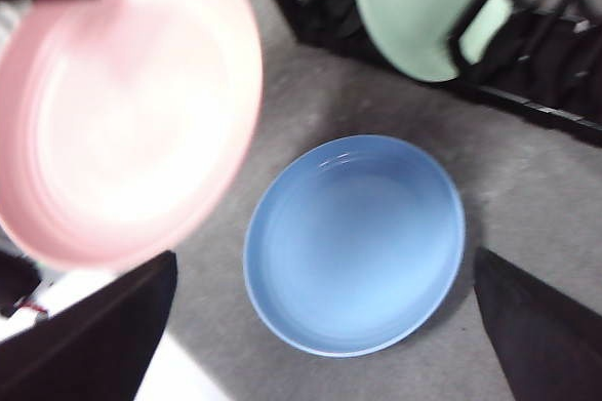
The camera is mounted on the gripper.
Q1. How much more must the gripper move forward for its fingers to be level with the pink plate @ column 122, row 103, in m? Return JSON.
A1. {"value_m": 0.186}

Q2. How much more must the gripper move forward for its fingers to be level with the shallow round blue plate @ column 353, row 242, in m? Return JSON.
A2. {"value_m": 0.252}

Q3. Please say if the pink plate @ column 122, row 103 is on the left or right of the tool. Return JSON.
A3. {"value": "left"}

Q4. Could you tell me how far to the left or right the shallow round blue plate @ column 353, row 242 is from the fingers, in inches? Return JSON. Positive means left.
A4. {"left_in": -1.0}

